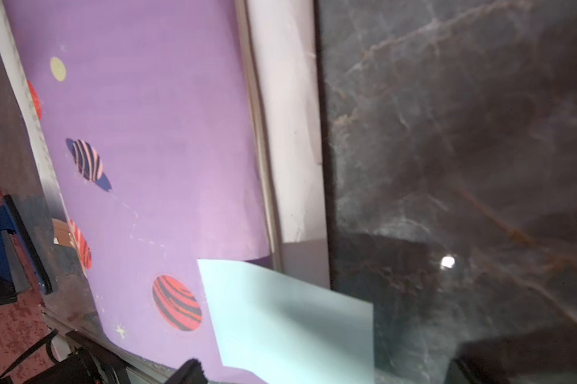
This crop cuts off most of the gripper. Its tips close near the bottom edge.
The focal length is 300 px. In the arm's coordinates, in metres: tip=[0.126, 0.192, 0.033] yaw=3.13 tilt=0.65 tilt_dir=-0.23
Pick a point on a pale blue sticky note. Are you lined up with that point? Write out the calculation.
Pale blue sticky note: pixel (282, 312)
Spot straight below the gripper: (365, 330)
Offset right in the picture ≈ -0.036 m
Offset up in the picture ≈ -0.003 m
Picture right, in the arm's axes = (cos(yaw), sin(yaw)) = (cos(3.13), sin(3.13)) = (-1.000, 0.012)
Picture up, in the arm's axes = (-sin(yaw), cos(yaw)) = (-0.012, -1.000)
Move = offset right × picture right + offset up × picture up = -0.036 × (-1.000, 0.012) + (-0.003) × (-0.012, -1.000) = (0.036, 0.003) m
Target = tip + move = (0.126, 0.192) + (0.036, 0.003) = (0.162, 0.195) m
Distance to move = √(0.036² + 0.003²) = 0.036 m
Lined up (within 0.02 m)? 0.036 ≥ 0.02, so no
